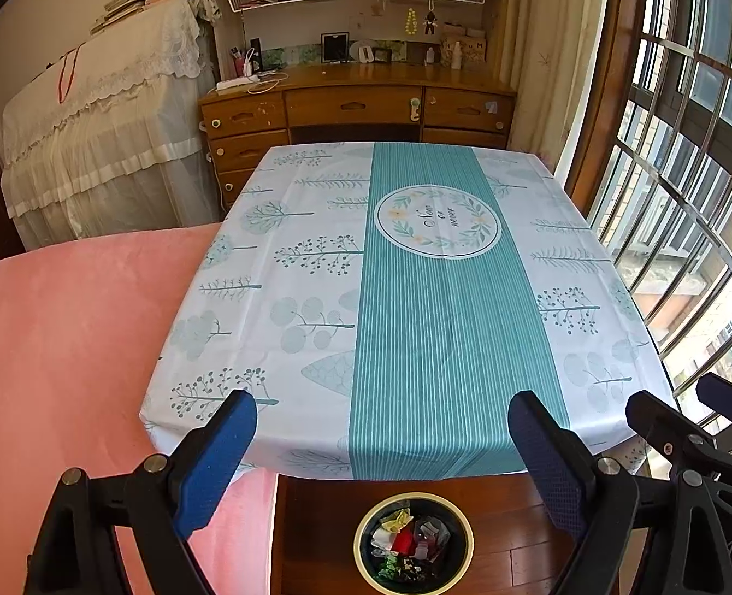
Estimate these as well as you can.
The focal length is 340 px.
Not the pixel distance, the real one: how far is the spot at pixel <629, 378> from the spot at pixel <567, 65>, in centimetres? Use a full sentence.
Measured in 3D, the distance from the spot at pixel <629, 378> to the spot at pixel <567, 65> is 83.6 centimetres.
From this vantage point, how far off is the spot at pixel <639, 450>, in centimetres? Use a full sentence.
From the viewpoint of this photo, the spot at pixel <639, 450> is 33.3 centimetres away.
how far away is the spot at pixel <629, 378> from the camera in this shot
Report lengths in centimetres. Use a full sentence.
The camera is separated from the spot at pixel <629, 378> by 31.6 centimetres.
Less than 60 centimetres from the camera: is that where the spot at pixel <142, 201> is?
No
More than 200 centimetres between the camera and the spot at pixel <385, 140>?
No
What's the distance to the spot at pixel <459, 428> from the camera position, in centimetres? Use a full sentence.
The camera sees the spot at pixel <459, 428> at a depth of 30.1 centimetres.
